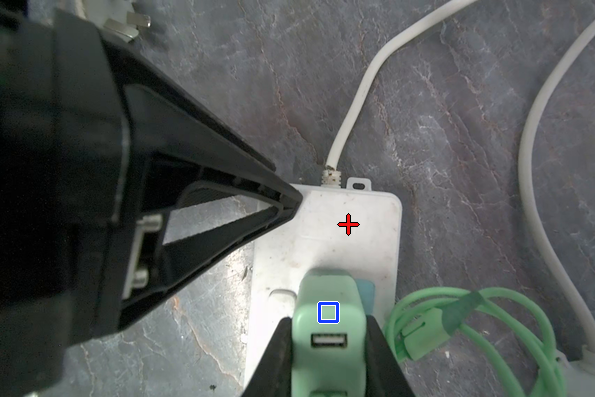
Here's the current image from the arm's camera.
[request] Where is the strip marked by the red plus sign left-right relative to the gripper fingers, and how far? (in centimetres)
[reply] 1.2 to the right
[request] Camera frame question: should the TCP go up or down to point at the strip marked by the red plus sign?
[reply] up
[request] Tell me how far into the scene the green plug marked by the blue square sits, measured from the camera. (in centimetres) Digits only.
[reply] 7.8
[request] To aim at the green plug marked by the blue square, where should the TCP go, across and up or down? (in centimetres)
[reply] 0.1 to the right, 2.1 up
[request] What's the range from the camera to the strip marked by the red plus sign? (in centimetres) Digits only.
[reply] 12.3
